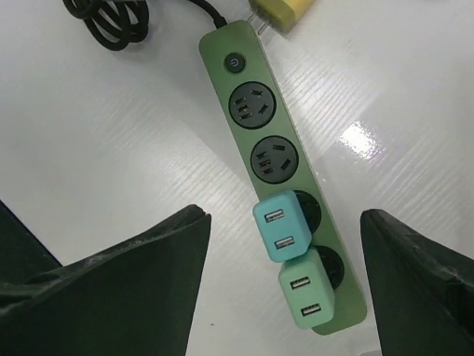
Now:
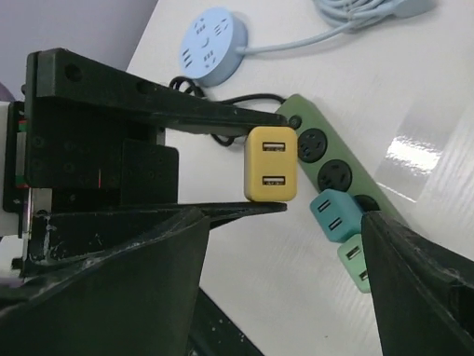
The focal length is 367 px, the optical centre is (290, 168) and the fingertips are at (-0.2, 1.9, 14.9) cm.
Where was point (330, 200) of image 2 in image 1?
[283, 211]
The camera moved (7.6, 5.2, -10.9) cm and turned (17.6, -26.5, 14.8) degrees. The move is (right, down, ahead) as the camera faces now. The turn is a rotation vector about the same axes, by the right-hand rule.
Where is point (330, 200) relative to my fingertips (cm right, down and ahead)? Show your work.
Match in image 1: (283, 211)
Lens distortion: small
Corrected for the turn = (283, 211) rotated by (-17.6, 26.5, -14.8) degrees = (504, 323)
Parallax in x = 504 - 330 = 174 px
Pixels from centre = 504 - 290 = 214 px
Depth = (focal length · move right - pixels from centre · move ahead) / parallax = (367 · 7.6 - 214 · (-10.9)) / 174 = (2789.2 - (-2332.6)) / 174 = 5121.8 / 174 = 29.4 cm
Right of the camera = (x - centre x) · depth / focal length = (330 - 290) · 29.4 / 367 = 3.2 cm
Down from the camera = (y - centre y) · depth / focal length = (200 - 168) · 29.4 / 367 = 2.6 cm
From the fingertips = (right, down, depth) - fingertips = (3.2, 2.6, 29.4) - (-0.2, 1.9, 14.9) = (3.4, 0.7, 14.5) cm
Is that point where the fingertips would close? no
